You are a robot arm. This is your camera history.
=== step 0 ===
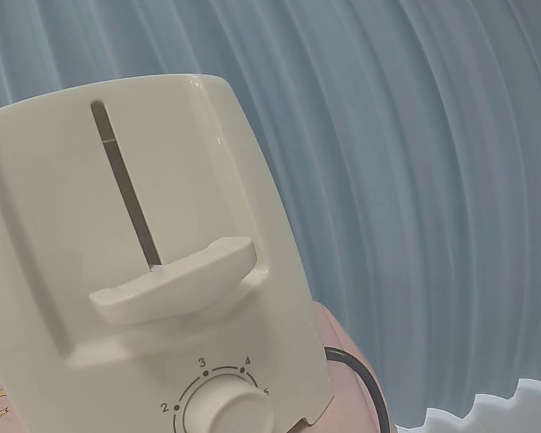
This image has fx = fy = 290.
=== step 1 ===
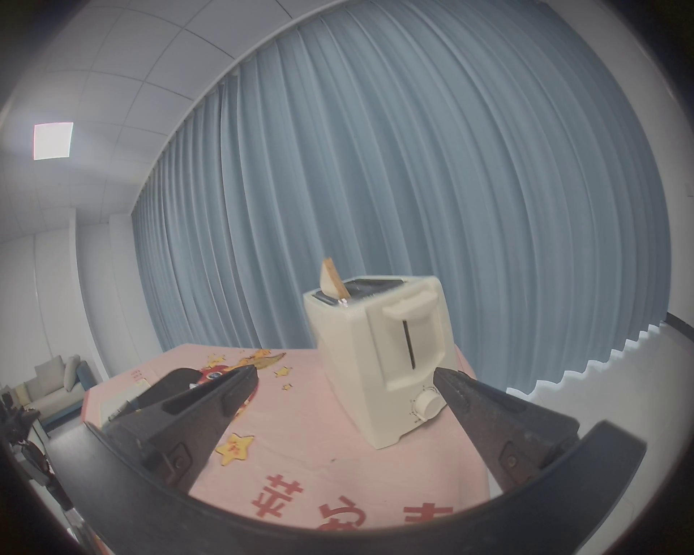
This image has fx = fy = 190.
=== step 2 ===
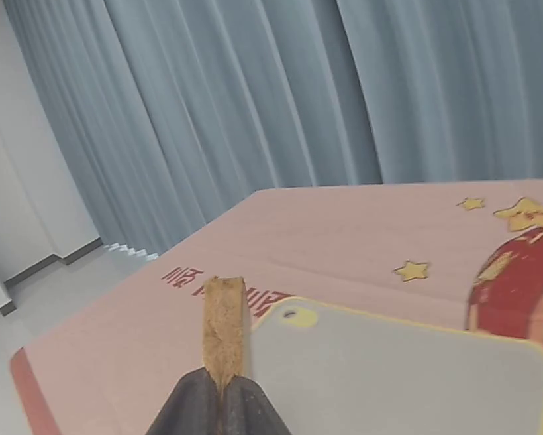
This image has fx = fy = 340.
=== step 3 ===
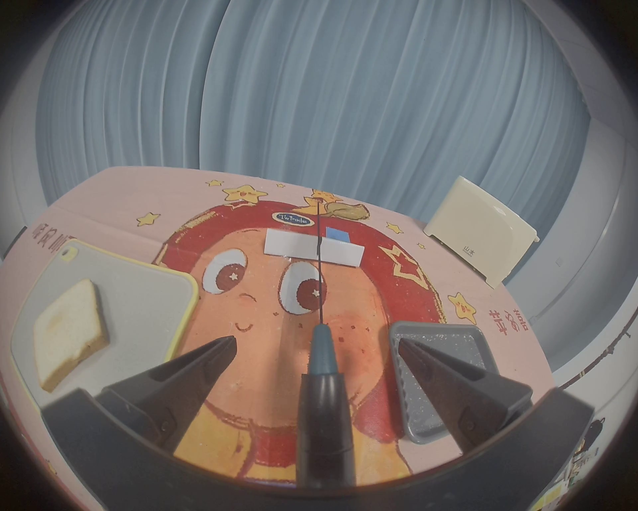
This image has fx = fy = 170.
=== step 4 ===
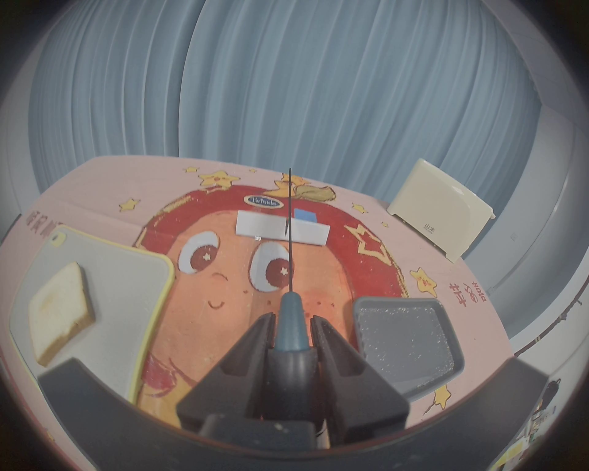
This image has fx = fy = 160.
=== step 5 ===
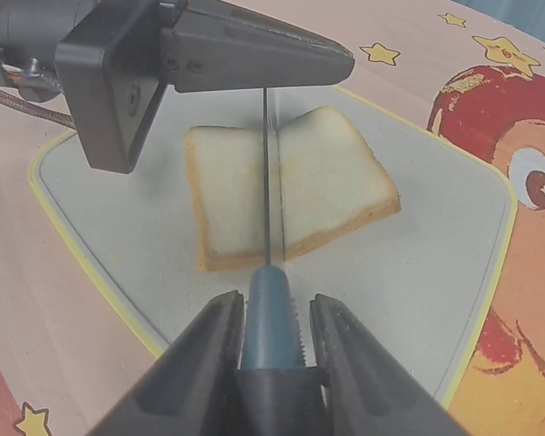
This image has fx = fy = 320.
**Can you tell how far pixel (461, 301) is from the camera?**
approx. 14.0 cm

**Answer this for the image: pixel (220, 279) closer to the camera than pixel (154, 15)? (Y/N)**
N

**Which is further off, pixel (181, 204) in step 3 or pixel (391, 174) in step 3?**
pixel (391, 174) in step 3

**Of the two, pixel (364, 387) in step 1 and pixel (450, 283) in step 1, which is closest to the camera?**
pixel (364, 387) in step 1

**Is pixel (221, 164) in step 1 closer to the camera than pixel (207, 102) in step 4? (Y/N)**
N

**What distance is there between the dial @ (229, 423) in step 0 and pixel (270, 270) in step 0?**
approx. 5.8 cm

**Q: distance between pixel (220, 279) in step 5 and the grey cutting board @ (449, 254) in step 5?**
approx. 11.4 cm

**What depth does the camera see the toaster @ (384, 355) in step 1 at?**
approx. 15.4 cm

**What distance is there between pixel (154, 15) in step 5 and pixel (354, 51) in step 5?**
approx. 21.0 cm

